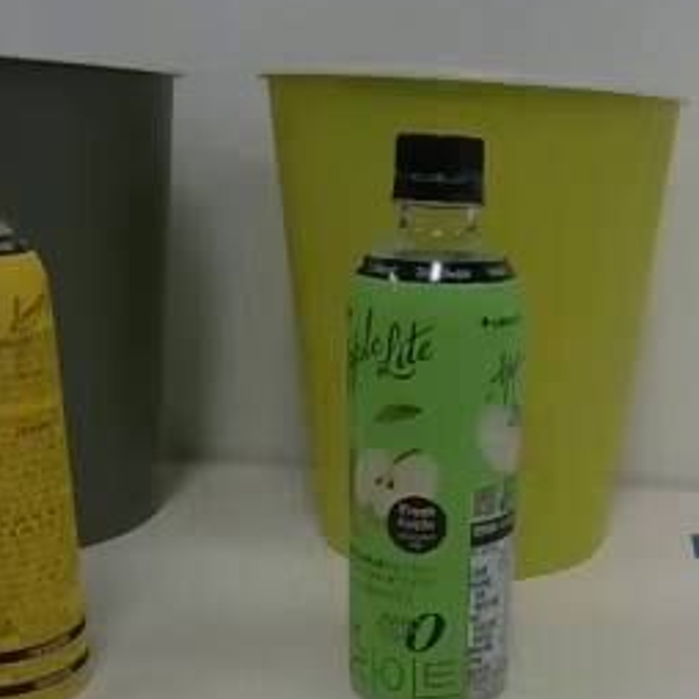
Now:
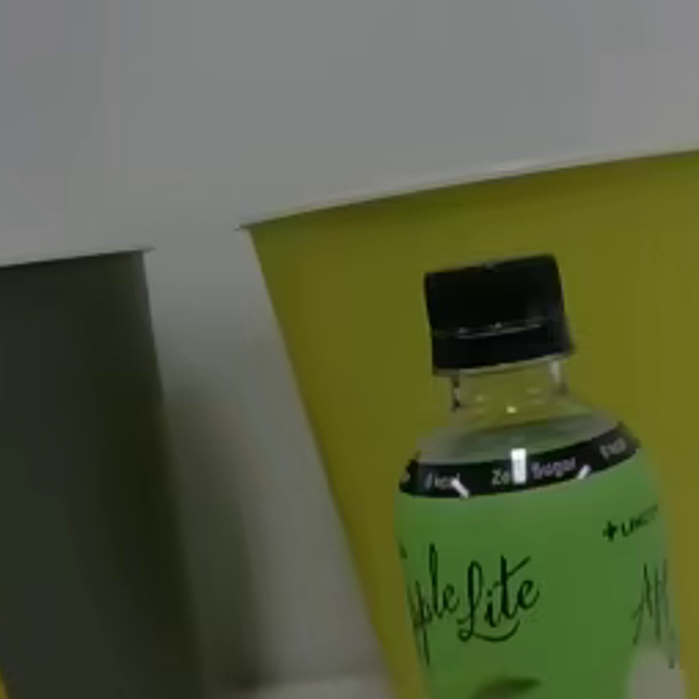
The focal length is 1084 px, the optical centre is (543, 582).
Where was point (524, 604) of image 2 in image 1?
[422, 356]
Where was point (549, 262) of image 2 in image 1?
[479, 142]
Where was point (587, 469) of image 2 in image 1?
[477, 280]
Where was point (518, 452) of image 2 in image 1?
[436, 260]
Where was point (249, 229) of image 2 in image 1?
[266, 78]
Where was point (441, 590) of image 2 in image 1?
[371, 339]
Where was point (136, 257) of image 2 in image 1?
[168, 79]
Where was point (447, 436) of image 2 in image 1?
[392, 243]
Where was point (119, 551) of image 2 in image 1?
[119, 308]
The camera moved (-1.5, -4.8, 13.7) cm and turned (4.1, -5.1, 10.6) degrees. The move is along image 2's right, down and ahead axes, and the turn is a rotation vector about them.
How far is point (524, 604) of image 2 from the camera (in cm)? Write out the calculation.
Match in image 1: (422, 356)
Lens distortion: small
With the camera's turn undone = (422, 356) rotated by (-4.1, 5.1, -10.6) degrees = (488, 454)
Disparity in y = 454 - 604 = -150 px
Pixels from centre = 454 - 582 = -128 px
Depth = (focal length × move down - pixels from centre × move ahead) / disparity = (1084 × (-4.8) - (-128) × 13.7) / (-150) = (-5203.2 - (-1753.6)) / (-150) = -3449.6 / (-150) = 23.0 cm
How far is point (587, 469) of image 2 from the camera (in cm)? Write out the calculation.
Match in image 1: (477, 280)
Lens distortion: small
With the camera's turn undone = (477, 280) rotated by (-4.1, 5.1, -10.6) degrees = (527, 371)
Disparity in y = 371 - 469 = -98 px
Pixels from centre = 371 - 582 = -211 px
Depth = (focal length × move down - pixels from centre × move ahead) / disparity = (1084 × (-4.8) - (-211) × 13.7) / (-98) = (-5203.2 - (-2890.7)) / (-98) = -2312.5 / (-98) = 23.6 cm
